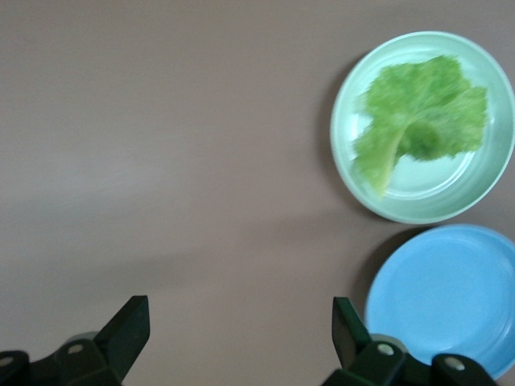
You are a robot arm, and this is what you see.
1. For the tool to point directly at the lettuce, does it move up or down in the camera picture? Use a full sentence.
To be aimed dead at the lettuce, I should move in my camera view up.
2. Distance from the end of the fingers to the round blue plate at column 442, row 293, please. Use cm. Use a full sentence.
Measured at the fingertips, my distance to the round blue plate at column 442, row 293 is 30.6 centimetres.
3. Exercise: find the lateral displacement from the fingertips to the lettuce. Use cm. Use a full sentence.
Centering the tool tip on the lettuce calls for a sideways translation of 18.5 centimetres right.
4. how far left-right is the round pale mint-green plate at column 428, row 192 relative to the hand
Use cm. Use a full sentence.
The TCP must translate sideways to align with the round pale mint-green plate at column 428, row 192, by 19.8 centimetres right.
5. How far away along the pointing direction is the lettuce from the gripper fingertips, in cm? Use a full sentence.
In the gripper's forward direction, the gap from the tips to the lettuce measures 17.3 centimetres.
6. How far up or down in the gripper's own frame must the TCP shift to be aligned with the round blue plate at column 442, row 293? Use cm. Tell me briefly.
It's 7.0 centimetres down.
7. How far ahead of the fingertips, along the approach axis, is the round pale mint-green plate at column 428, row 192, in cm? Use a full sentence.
The forward offset of the round pale mint-green plate at column 428, row 192 from the gripper's fingertips along the approach axis is 18.7 centimetres.
